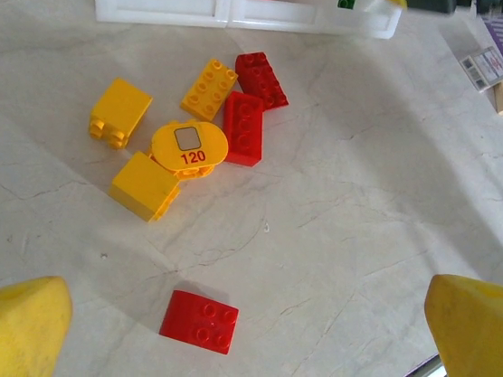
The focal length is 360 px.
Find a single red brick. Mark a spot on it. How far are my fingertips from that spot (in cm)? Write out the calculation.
Where the fingertips would meet: pixel (247, 295), depth ≈ 9.3 cm
Single red brick: pixel (199, 322), depth ≈ 25.0 cm
Forward = object depth - fingertip depth = 25.0 - 9.3 = 15.7 cm
Right of the fingertips ≈ -3.3 cm
Down from the fingertips ≈ 7.9 cm
Straight-line distance = √(forward² + right² + down²) = √(15.7² + (-3.3)² + 7.9²) = 17.9 cm
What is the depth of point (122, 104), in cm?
26.7
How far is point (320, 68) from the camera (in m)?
0.42
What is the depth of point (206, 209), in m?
0.30
